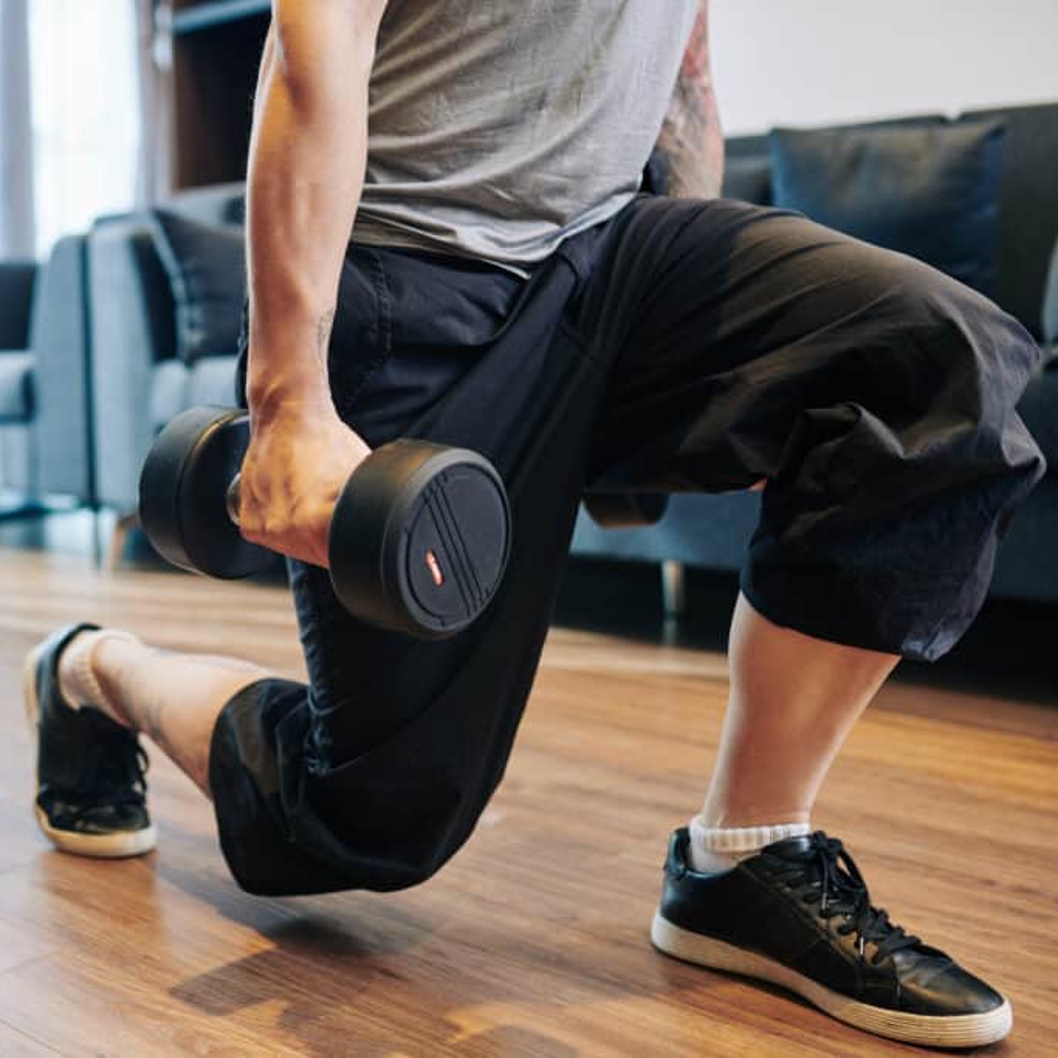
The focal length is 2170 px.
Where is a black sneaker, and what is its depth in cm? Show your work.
Position in the image: (824, 944)
Edge pixels: (665, 871), (1012, 1027)
Apparent size = √((1012 − 665)² + (1027 − 871)²) = 380 px
Real size ≈ 29.0 cm
Distance from the camera = focal length × real size / apparent size = 2170 × 29.0 / 380 = 165.6 cm
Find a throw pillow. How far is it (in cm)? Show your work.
Position in the image: (900, 188)
Edge pixels: (772, 157), (995, 211)
Apparent size = √((995 − 772)² + (211 − 157)²) = 229 px
Real size ≈ 34.7 cm
Distance from the camera = focal length × real size / apparent size = 2170 × 34.7 / 229 = 328.8 cm
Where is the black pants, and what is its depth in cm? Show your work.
Position in the image: (654, 419)
Edge pixels: (211, 762), (959, 285)
Apparent size = √((959 − 211)² + (762 − 285)²) = 887 px
Real size ≈ 67.6 cm
Distance from the camera = focal length × real size / apparent size = 2170 × 67.6 / 887 = 165.4 cm
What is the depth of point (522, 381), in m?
1.673
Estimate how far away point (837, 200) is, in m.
3.338
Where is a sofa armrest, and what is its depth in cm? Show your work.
Position in the image: (123, 349)
Edge pixels: (120, 508), (129, 216)
Apparent size = √((129 − 120)² + (508 − 216)²) = 292 px
Real size ≈ 51.7 cm
Distance from the camera = focal length × real size / apparent size = 2170 × 51.7 / 292 = 384.2 cm
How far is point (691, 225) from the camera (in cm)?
169.4
